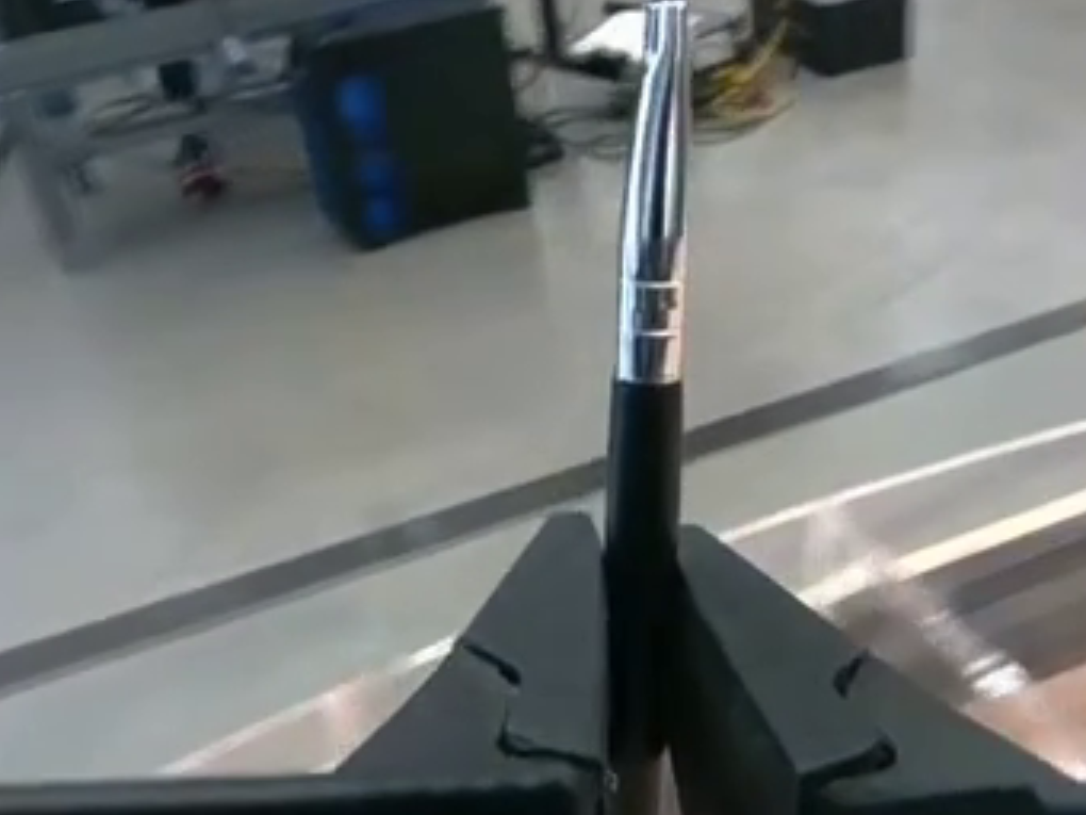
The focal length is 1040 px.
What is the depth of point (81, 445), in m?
1.888
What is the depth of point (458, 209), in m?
2.413
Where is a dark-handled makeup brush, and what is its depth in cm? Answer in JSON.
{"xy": [643, 493], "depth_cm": 8.9}
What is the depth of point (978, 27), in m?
3.082
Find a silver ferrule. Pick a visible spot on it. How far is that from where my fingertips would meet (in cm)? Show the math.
Where the fingertips would meet: pixel (645, 567), depth ≈ 11.0 cm
Silver ferrule: pixel (656, 170), depth ≈ 8.3 cm
Forward = object depth − fingertip depth = 8.3 − 11.0 = -2.7 cm
Right of the fingertips ≈ -0.1 cm
Down from the fingertips ≈ -3.6 cm
Straight-line distance = √(forward² + right² + down²) = √((-2.7)² + (-0.1)² + (-3.6)²) = 4.5 cm
